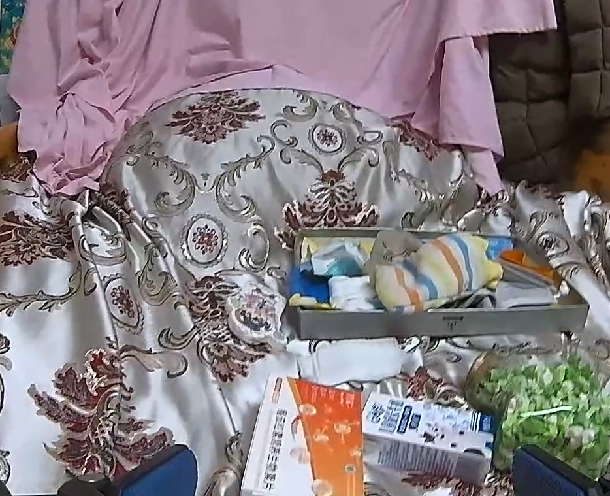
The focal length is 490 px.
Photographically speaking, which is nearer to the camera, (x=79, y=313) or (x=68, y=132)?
(x=79, y=313)

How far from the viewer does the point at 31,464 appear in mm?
249

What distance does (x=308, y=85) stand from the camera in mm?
941

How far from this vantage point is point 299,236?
71.6cm

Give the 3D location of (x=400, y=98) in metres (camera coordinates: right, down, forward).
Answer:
(0.226, -0.374, 1.152)

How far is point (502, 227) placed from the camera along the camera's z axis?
86.7cm

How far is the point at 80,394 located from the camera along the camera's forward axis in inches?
12.75

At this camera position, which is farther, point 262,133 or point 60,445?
point 262,133

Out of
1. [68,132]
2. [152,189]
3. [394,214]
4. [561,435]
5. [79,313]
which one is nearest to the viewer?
[561,435]

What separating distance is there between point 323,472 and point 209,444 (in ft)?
0.322

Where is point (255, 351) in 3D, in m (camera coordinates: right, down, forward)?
(-0.050, 0.103, 0.482)

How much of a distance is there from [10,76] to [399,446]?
1.178 meters

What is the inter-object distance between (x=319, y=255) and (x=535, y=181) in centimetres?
56.4

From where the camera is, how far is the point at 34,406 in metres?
0.287

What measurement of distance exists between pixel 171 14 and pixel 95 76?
233mm

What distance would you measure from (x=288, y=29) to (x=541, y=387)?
100.4 cm

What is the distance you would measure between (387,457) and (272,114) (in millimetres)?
643

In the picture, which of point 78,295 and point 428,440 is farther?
point 78,295

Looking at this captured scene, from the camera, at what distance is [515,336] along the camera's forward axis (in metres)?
0.524

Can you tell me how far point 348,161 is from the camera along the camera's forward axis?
79.5 centimetres

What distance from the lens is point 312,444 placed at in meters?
0.309

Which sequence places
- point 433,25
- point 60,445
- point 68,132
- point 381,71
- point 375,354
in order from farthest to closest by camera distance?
point 381,71 → point 433,25 → point 68,132 → point 375,354 → point 60,445

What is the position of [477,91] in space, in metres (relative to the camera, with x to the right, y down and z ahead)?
(0.338, -0.327, 0.915)
